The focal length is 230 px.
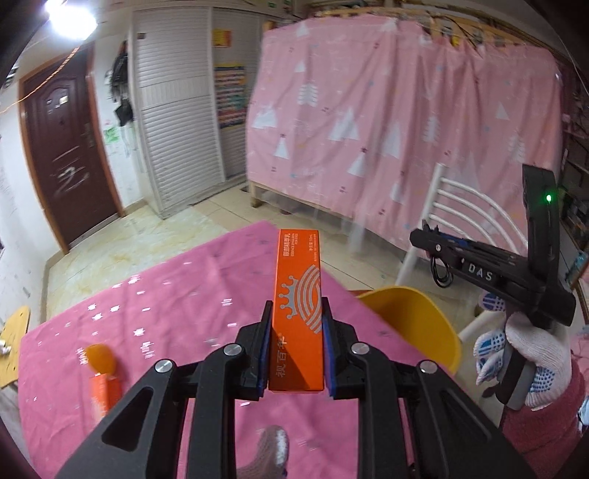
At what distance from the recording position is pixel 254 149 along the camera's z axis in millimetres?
1590

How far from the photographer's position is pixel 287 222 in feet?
5.760

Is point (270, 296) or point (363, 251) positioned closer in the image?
point (270, 296)

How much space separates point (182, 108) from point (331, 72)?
127.5 centimetres

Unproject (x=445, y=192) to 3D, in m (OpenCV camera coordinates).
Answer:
(0.372, -0.147, 0.461)

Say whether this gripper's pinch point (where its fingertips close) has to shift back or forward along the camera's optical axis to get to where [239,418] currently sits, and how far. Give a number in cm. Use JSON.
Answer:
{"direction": "forward", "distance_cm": 2.8}

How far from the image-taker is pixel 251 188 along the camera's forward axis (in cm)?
183.2

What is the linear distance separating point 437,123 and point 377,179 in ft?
1.563

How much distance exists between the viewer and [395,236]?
1.182 meters

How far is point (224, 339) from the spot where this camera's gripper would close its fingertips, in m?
0.136

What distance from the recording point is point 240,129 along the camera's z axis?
208.9 cm

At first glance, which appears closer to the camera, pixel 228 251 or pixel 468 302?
pixel 228 251

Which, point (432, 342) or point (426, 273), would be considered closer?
point (432, 342)

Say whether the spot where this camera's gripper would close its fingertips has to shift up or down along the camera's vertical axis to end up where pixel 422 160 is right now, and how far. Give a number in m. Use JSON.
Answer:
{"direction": "up", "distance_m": 0.509}

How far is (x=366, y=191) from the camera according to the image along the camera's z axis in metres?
1.214

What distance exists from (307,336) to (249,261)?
0.238 m

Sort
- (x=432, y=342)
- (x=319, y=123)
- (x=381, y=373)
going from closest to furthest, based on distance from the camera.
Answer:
1. (x=381, y=373)
2. (x=432, y=342)
3. (x=319, y=123)

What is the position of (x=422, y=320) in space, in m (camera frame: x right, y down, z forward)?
(0.265, 0.145, 0.408)

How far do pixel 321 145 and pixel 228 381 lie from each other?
56.06 inches

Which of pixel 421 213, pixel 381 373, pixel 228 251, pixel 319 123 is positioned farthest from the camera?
pixel 319 123

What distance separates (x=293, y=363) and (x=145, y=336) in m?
0.228

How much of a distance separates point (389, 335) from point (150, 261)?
1.676m

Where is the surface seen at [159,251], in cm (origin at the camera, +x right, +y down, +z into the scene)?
(-104.7, -0.1, 150.9)

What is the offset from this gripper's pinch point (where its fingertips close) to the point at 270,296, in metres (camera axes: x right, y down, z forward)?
(-0.032, 0.021, 0.143)

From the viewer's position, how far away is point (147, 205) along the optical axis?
2.101 meters

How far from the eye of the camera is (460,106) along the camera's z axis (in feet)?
2.382

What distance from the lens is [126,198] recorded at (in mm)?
1922
